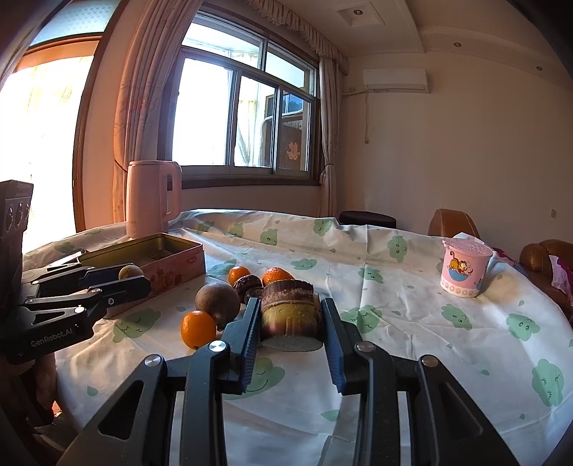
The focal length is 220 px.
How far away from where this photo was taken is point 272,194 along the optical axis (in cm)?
195.2

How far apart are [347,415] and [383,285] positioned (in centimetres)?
24.3

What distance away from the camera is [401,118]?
197.6 cm

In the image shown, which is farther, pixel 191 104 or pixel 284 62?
pixel 284 62

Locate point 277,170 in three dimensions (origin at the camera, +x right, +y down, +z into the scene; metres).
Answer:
(-0.108, -0.735, 2.023)

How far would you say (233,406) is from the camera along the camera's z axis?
0.129 metres

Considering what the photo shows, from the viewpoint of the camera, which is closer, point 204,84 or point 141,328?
point 141,328

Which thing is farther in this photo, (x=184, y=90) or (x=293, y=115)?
(x=293, y=115)

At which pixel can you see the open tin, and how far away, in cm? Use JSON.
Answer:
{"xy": [168, 264], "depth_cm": 28.2}

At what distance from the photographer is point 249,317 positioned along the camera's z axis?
0.099 metres

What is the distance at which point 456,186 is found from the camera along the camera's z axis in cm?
178.8

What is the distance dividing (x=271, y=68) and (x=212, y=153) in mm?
1201

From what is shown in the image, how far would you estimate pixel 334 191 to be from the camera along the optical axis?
2.465 meters

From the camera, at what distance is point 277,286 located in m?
0.109

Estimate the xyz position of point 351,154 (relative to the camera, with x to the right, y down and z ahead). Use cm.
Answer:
(77.3, -115.3, 249.0)

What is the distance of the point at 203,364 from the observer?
0.066 metres

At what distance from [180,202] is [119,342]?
46.0 centimetres

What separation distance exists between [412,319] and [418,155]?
7.973 feet
